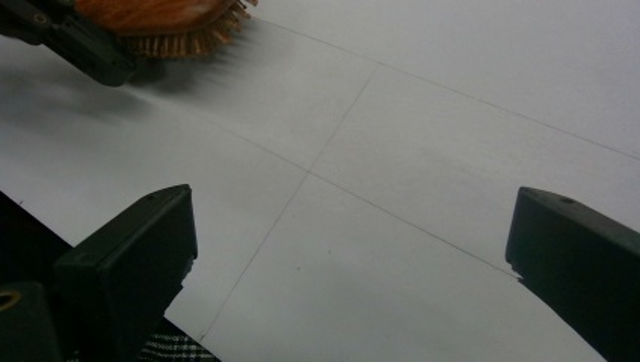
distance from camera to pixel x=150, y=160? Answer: Around 21.4 cm.
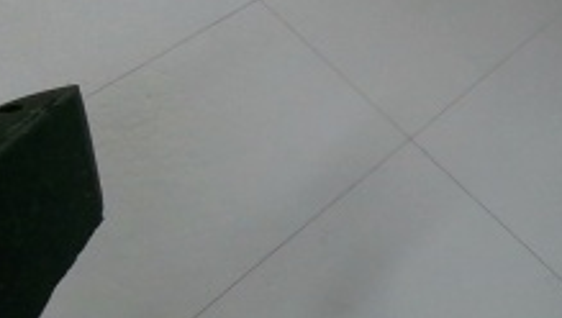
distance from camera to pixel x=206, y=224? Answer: Around 19.7 cm.
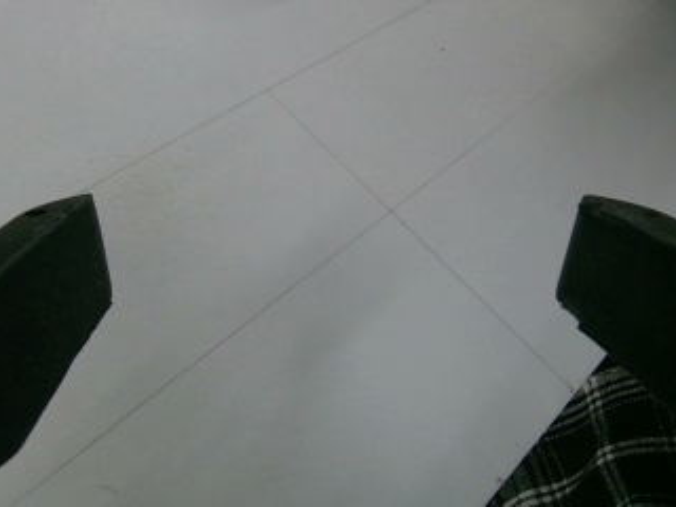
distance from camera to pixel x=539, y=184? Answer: Around 24.2 cm.
